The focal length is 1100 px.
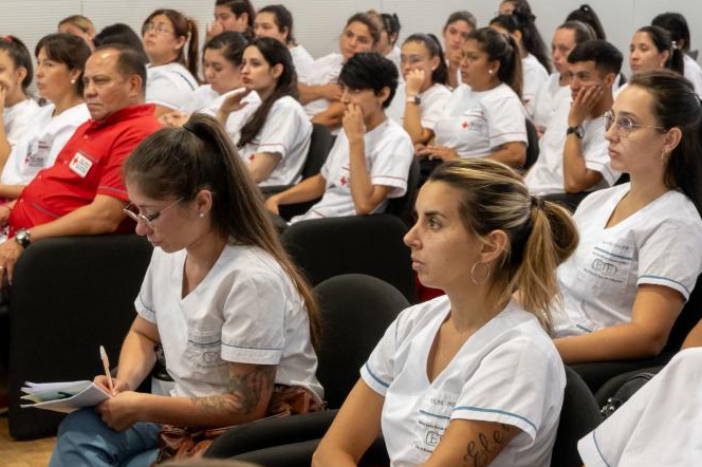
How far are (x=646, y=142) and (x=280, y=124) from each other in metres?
2.52

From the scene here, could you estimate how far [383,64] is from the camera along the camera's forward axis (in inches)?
174

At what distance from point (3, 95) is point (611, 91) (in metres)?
2.86

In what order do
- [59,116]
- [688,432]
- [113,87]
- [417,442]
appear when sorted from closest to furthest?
1. [688,432]
2. [417,442]
3. [113,87]
4. [59,116]

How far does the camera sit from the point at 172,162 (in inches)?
92.7

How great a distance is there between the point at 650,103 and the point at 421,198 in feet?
3.15

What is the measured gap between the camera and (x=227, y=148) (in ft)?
7.85

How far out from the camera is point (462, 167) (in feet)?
6.69

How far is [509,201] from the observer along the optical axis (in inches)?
78.7

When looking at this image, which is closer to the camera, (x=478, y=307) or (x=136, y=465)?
(x=478, y=307)

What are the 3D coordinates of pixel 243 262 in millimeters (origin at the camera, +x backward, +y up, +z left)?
(-2322, -61, 226)

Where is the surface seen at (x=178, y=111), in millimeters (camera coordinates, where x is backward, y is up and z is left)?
(-5787, 640, 906)

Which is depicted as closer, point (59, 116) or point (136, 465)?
point (136, 465)

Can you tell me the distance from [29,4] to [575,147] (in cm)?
488

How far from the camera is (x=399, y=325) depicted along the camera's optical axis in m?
2.09

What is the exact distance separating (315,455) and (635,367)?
87 centimetres

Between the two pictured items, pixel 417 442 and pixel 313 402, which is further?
pixel 313 402

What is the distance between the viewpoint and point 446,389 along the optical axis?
6.29 feet

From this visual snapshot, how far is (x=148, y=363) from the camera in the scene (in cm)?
258

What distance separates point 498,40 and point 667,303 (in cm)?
279

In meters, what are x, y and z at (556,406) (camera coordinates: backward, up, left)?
(-1.84, -0.29, -0.34)

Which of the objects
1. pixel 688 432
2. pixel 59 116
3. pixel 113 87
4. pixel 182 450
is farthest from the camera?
pixel 59 116

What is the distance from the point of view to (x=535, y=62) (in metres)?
7.20
